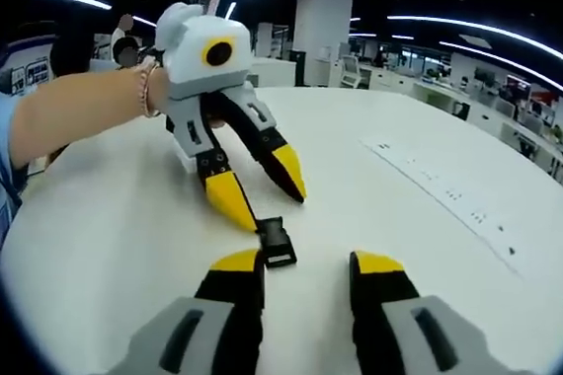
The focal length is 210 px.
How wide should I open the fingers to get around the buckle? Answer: About 0.020 meters, judging by the image.
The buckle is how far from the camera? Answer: It's 0.130 meters away.
